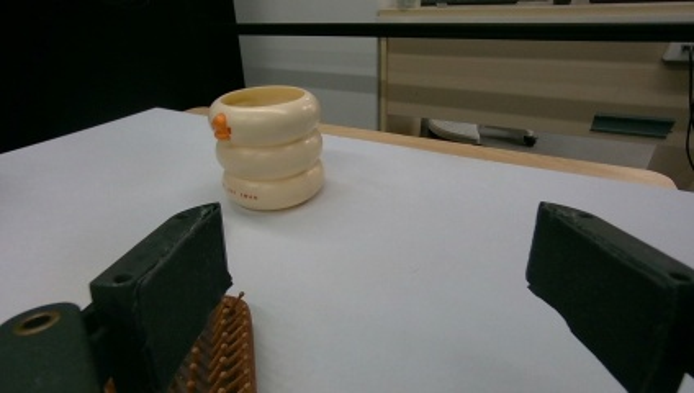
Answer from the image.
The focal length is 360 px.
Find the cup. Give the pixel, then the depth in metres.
(267,148), 0.309m
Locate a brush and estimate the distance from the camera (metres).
(225,351), 0.185m
